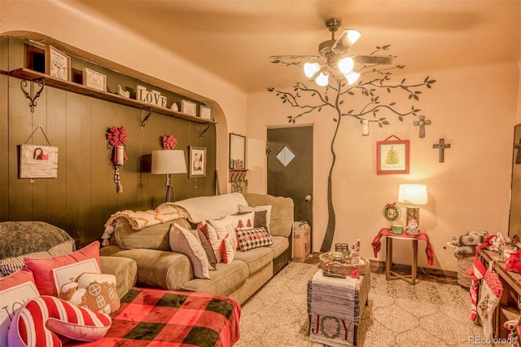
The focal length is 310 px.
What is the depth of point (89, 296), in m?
1.753
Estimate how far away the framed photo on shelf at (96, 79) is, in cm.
252.6
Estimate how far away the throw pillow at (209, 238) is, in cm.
290.0
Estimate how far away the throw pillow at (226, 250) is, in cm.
290.8
